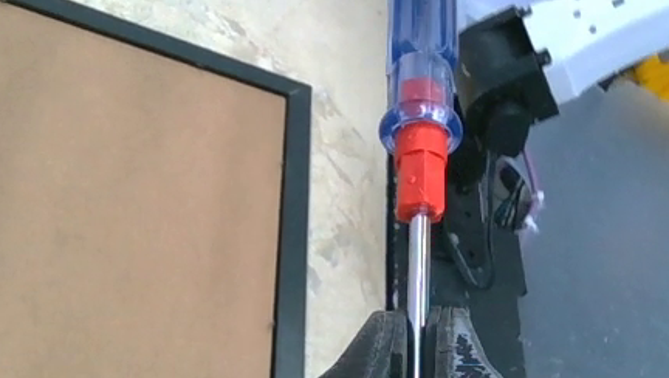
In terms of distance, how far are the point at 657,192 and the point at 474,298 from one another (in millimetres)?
358

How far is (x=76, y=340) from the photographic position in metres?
0.36

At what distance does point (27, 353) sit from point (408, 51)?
271 mm

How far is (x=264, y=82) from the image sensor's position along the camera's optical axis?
20.81 inches

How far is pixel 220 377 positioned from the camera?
1.261ft

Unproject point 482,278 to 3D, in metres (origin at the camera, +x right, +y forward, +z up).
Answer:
(0.120, 0.526, -0.072)

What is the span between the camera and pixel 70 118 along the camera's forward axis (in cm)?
44.7

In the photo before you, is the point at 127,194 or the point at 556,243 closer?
the point at 127,194

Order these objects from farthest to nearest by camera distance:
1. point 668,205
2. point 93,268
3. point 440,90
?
point 668,205
point 93,268
point 440,90

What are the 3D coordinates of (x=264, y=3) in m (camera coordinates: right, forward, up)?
(-0.059, 0.618, 0.164)

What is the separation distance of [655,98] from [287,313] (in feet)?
2.26

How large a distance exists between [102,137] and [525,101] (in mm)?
284

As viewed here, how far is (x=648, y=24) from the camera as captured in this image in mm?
434

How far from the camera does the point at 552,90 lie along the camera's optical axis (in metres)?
0.47

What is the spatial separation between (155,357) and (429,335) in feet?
0.94

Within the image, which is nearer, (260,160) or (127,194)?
(127,194)

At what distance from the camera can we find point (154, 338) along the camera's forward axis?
0.38 m

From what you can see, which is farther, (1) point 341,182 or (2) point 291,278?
(1) point 341,182

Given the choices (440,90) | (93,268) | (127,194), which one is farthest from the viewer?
(127,194)

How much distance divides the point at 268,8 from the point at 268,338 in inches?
12.80

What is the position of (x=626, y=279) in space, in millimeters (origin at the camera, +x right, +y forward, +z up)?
(285, 611, -89)

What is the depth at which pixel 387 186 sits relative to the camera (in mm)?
554

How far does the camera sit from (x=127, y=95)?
1.558ft
